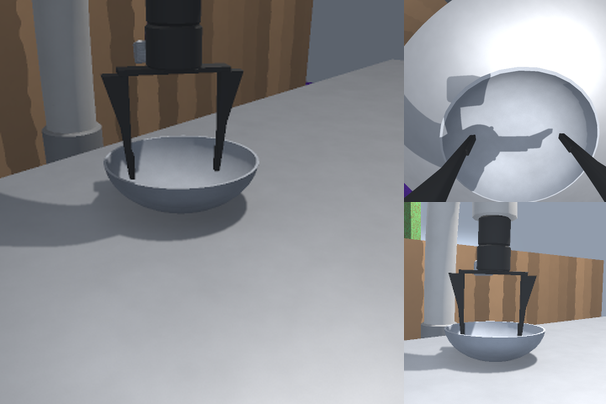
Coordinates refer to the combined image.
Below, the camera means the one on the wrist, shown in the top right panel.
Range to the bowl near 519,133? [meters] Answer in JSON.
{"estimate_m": 0.144}
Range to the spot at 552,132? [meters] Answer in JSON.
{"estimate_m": 0.141}
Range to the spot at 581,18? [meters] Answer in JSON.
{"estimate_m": 0.112}
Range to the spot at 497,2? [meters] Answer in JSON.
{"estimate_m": 0.115}
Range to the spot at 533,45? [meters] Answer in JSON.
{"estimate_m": 0.126}
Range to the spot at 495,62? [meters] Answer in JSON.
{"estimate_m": 0.132}
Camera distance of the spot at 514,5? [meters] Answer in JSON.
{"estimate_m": 0.115}
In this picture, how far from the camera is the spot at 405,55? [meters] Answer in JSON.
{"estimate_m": 0.133}
